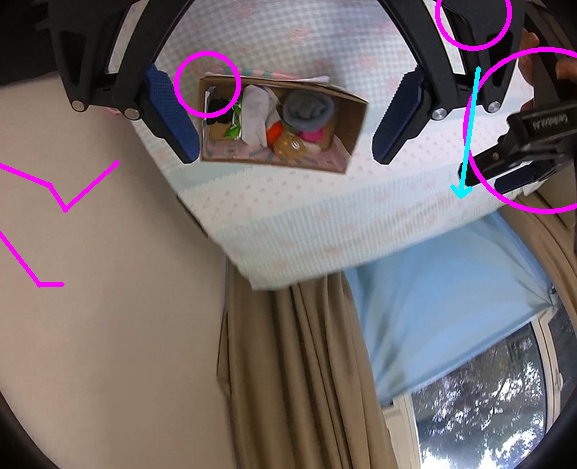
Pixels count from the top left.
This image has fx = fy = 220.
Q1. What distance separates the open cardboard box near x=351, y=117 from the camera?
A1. 42.2 cm

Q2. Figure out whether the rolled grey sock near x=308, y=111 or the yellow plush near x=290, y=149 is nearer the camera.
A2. The rolled grey sock

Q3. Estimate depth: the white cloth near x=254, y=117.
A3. 39.4 cm

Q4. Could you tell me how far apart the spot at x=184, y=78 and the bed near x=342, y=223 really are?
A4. 61.6 cm

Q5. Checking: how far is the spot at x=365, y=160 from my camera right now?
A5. 56.7 cm

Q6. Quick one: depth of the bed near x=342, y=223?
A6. 71.6 cm

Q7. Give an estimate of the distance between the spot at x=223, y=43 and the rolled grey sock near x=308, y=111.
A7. 23.0 cm

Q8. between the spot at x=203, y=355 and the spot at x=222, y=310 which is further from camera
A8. The spot at x=222, y=310

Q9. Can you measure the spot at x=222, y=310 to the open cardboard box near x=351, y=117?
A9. 89.8 cm

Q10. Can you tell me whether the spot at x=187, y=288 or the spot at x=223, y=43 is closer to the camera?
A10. The spot at x=223, y=43

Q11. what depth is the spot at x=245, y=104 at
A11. 37.1 cm

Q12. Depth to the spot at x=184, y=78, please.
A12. 34.8 cm

